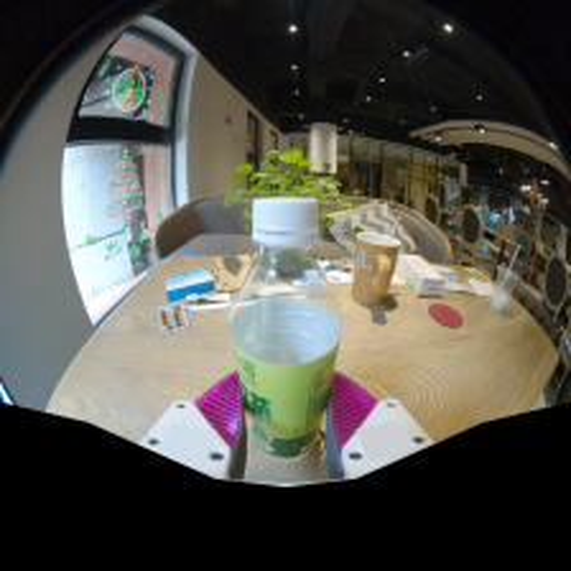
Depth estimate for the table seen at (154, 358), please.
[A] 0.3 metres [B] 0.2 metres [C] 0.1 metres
A
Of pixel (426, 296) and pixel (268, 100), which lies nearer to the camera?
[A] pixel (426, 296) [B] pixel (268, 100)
A
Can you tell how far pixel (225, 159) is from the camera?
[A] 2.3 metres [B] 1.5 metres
A
